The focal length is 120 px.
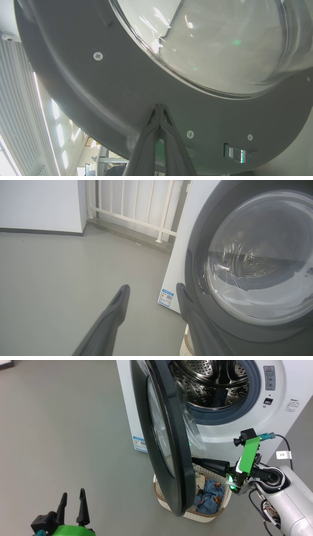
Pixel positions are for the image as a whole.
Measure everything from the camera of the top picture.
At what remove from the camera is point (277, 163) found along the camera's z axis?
1.276ft

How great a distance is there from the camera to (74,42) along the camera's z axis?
0.09 metres
